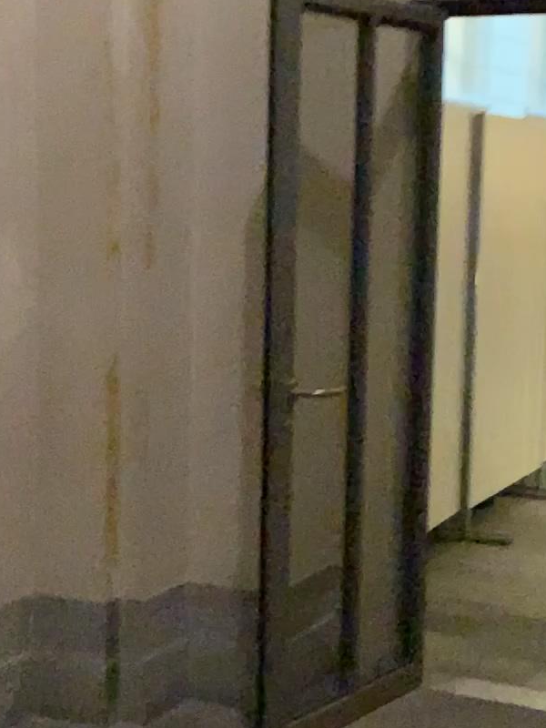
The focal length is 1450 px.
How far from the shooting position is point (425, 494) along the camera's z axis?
4.84m

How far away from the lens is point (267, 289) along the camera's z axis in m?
4.42

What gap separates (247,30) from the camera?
170 inches

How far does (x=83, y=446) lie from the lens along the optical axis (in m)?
4.24

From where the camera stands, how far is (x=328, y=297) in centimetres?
456

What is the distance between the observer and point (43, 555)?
4.26 meters

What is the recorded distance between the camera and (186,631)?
4400mm

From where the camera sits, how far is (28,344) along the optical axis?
4184mm

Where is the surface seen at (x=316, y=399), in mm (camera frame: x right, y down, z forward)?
(135, 111, 4584)

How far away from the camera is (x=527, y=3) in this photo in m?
4.40
